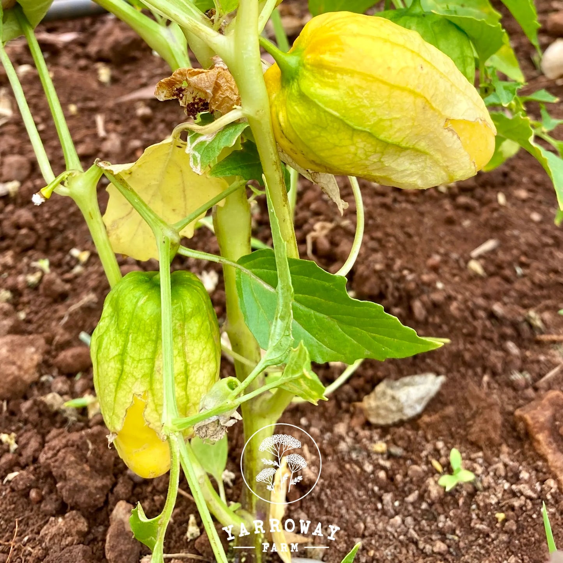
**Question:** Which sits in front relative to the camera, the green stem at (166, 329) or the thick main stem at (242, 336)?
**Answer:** The green stem.

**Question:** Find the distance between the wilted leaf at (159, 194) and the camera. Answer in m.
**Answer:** 0.274 metres.

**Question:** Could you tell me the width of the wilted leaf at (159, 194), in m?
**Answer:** 0.038 metres.

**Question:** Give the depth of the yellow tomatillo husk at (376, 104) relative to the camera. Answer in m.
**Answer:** 0.206 metres.

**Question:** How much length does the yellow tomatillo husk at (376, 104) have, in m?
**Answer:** 0.058 metres.

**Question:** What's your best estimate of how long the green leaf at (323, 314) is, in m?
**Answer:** 0.059 metres.

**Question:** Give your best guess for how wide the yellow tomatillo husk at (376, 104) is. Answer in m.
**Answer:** 0.038 metres.

